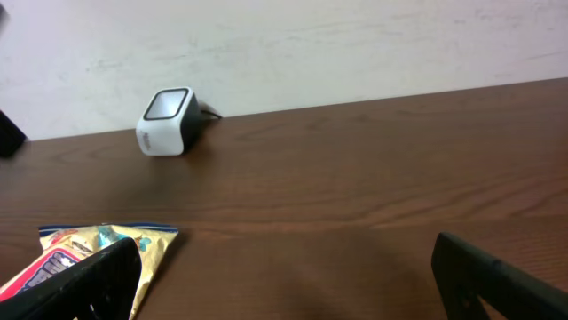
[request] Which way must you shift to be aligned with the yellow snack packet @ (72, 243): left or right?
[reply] Left
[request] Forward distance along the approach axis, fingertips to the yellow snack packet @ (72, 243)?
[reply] 14.9 cm
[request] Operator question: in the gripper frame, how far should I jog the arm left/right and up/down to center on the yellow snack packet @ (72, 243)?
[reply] Left: 20.9 cm, then down: 12.3 cm
